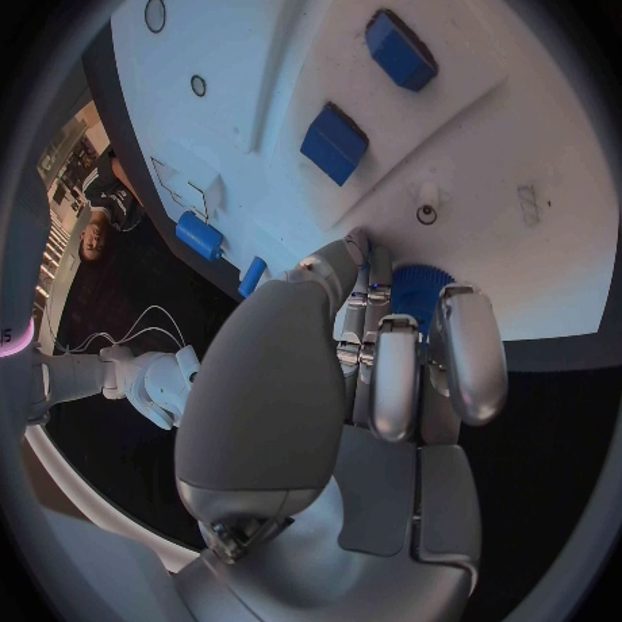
What's the depth of the spot at pixel column 184, row 162 in this frame? A rough figure will do.
Answer:
0.11 metres
How far does the spot at pixel column 215, row 134 lie from the point of view of this shot? A rough figure will do.
Answer:
0.09 metres
Tell me how far into the scene the spot at pixel column 185, row 192 sits, measured from the camera. A rough figure will do.
Answer:
0.14 metres
Where along the depth axis is the spot at pixel column 280, row 146, counting from the camera? A rough figure will do.
Answer:
0.08 metres
I want to know how far the spot at pixel column 346, row 219 is from the camera. A rough figure will do.
Answer:
0.11 metres
Distance of the spot at pixel column 414, row 195 from the lens? A rough figure will do.
Answer:
0.08 metres
Report the depth value at the spot at pixel column 199, row 153. A rough figure will do.
Answer:
0.11 metres
